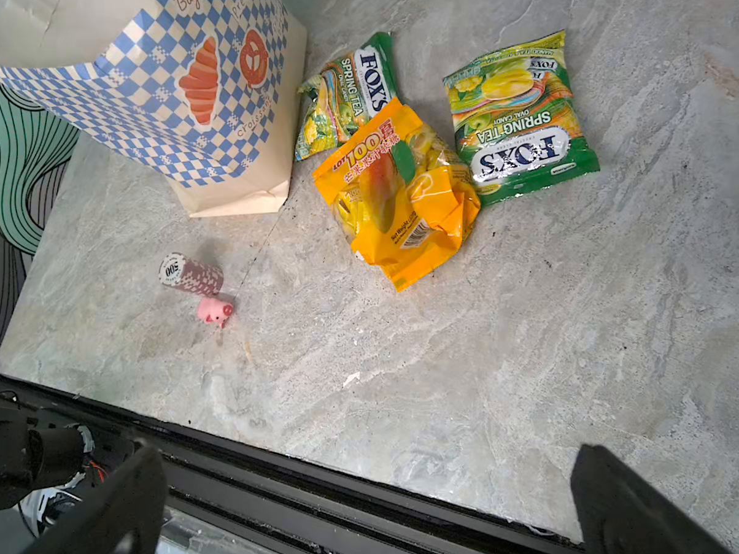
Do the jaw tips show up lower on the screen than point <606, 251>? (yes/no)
Yes
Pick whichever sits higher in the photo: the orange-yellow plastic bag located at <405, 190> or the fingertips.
The orange-yellow plastic bag located at <405, 190>
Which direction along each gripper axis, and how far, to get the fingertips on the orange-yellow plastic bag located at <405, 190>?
0.043 metres right; 0.065 metres down; 0.329 metres forward
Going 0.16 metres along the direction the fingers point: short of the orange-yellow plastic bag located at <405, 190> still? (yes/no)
Yes
